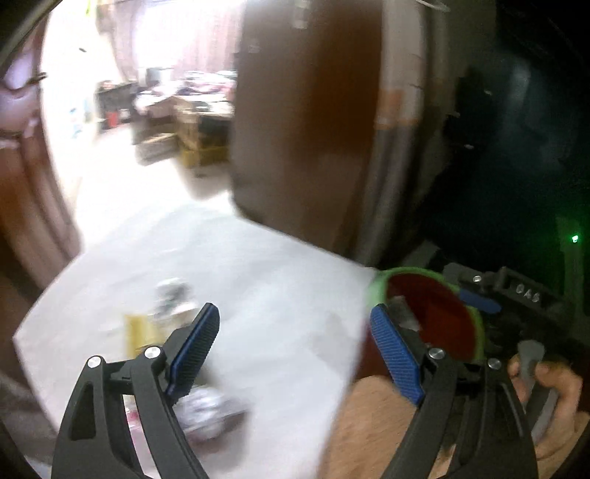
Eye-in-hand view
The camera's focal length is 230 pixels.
| range to the crumpled grey wrapper @ <212, 409> | 17.4cm |
| the surface at <236, 171> vs the surface at <322, 173> closest | the surface at <322, 173> |
| distance the surface at <322, 173> to the crumpled grey wrapper @ <212, 409> | 45.5cm |
| the surface at <321, 261> distance from viewpoint | 41.0cm |
| nearer the camera, the surface at <175, 381> or the surface at <388, 143> | the surface at <175, 381> |
| farther item, the surface at <368, 108> vs the surface at <129, 147> | the surface at <129, 147> |
| range the surface at <388, 143> to the surface at <368, 108> | 7.1cm |
